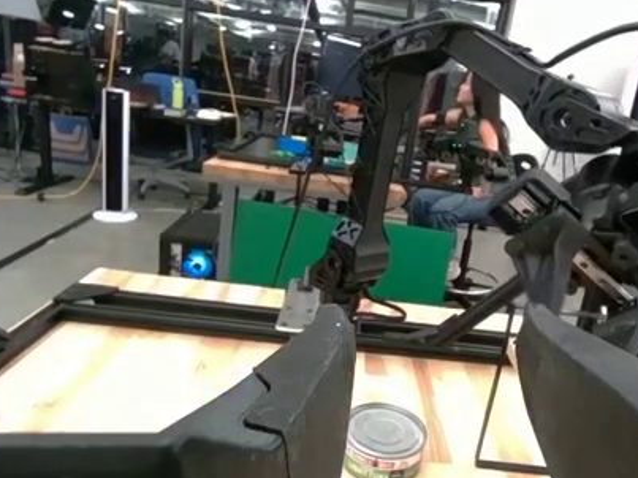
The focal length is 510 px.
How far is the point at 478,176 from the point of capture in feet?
7.119

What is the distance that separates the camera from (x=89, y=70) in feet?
12.459

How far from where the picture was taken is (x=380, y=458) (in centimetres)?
46.7

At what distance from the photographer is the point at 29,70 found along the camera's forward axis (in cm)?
384.2

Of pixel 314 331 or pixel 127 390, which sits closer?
pixel 314 331

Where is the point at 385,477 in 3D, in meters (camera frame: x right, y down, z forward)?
(0.062, 0.221, 0.468)

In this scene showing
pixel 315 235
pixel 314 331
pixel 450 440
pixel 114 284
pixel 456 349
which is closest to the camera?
pixel 314 331

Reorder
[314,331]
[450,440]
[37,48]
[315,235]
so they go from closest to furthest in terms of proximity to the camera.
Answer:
[314,331] → [450,440] → [315,235] → [37,48]

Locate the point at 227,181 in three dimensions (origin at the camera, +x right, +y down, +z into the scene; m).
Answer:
(-0.336, -0.216, 1.988)

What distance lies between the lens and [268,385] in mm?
71

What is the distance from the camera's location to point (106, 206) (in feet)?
12.428

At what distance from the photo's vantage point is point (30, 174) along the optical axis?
4.546 meters

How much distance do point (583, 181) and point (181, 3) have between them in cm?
469.7

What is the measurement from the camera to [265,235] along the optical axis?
6.463 feet

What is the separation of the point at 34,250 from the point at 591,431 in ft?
11.668

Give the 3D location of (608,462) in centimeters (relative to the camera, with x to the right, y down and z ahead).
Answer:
(3.9, 3.0, 6.4)

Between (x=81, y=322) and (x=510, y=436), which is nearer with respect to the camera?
(x=510, y=436)

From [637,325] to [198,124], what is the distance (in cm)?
394.2

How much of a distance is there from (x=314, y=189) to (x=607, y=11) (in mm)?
3415

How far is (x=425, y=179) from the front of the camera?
8.003 feet

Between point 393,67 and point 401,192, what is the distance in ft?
5.262

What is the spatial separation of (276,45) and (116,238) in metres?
2.125

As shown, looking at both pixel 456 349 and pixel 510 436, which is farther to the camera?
pixel 456 349
